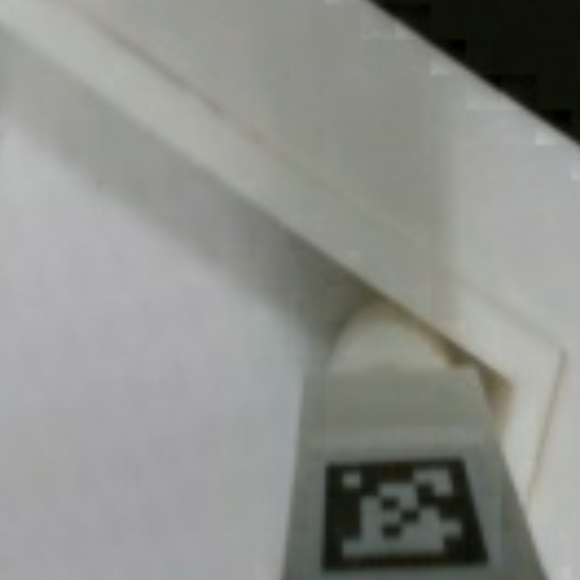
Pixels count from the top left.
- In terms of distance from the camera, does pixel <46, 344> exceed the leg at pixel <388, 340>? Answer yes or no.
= Yes.
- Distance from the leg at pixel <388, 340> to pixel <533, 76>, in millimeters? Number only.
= 47
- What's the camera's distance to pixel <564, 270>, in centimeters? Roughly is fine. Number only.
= 12
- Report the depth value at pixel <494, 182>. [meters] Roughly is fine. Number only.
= 0.12
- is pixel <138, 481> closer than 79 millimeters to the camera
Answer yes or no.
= No.
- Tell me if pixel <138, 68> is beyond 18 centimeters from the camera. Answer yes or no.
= No.
